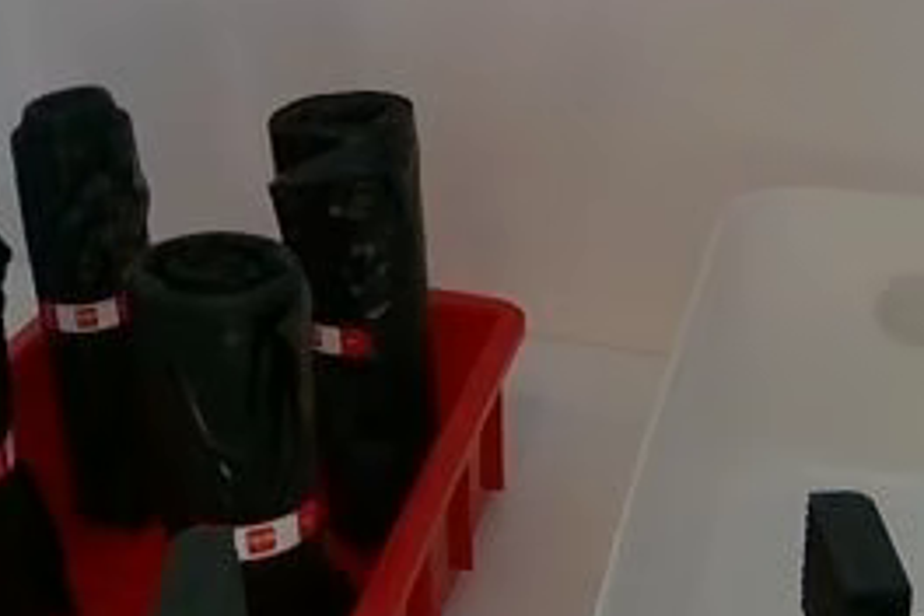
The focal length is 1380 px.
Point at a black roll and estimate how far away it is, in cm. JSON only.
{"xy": [344, 148], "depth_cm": 42.5}
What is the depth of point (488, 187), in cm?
60.7
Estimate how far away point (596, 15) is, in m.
0.564
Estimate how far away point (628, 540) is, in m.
0.325
